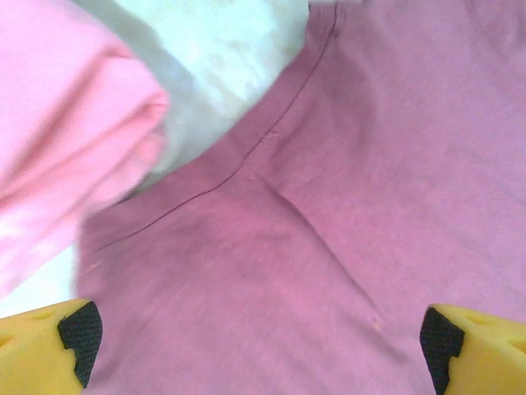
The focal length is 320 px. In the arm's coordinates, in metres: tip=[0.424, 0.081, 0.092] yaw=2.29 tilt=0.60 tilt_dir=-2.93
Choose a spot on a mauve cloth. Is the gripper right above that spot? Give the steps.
Mauve cloth: pixel (282, 267)
Spot straight below the gripper: (211, 274)
Error right in the picture ≈ 0.040 m
Error up in the picture ≈ 0.003 m
Picture right, in the arm's axes = (cos(yaw), sin(yaw)) = (cos(2.29), sin(2.29)) = (-0.659, 0.752)
Picture up, in the arm's axes = (-sin(yaw), cos(yaw)) = (-0.752, -0.659)
Move = error right × picture right + error up × picture up = 0.040 × (-0.659, 0.752) + 0.003 × (-0.752, -0.659) = (-0.029, 0.028) m
Goal = tip + move = (0.424, 0.081) + (-0.029, 0.028) = (0.395, 0.109) m
Length of the move = √((-0.029)² + 0.028²) = 0.040 m
Lined up (within 0.02 m)? 0.040 ≥ 0.02, so no
